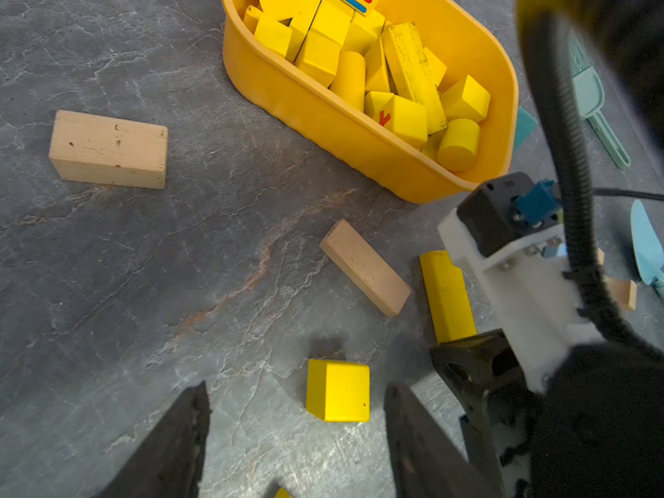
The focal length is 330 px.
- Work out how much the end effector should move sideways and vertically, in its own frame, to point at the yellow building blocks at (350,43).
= right by 55mm; up by 84mm
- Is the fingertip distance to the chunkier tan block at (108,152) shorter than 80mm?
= nope
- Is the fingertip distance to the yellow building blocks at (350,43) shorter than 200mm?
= nope
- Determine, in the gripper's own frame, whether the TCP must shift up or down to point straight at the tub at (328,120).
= up
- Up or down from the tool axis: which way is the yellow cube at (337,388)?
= down
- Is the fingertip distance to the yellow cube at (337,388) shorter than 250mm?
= yep
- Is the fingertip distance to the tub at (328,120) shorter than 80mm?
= nope
